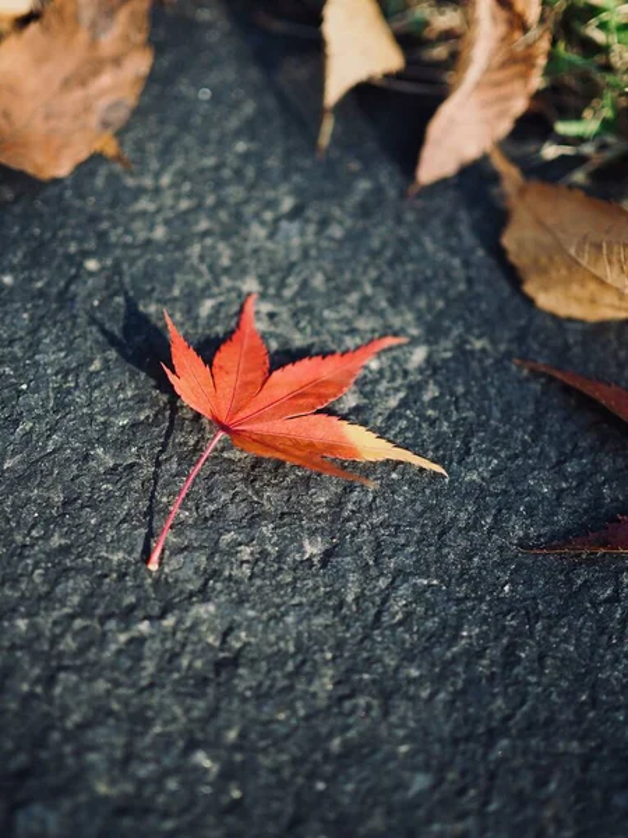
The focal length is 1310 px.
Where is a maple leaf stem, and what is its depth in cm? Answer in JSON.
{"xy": [179, 502], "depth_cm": 23.3}
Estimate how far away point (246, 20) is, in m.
0.33
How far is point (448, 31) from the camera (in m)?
0.33
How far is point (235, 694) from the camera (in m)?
0.22
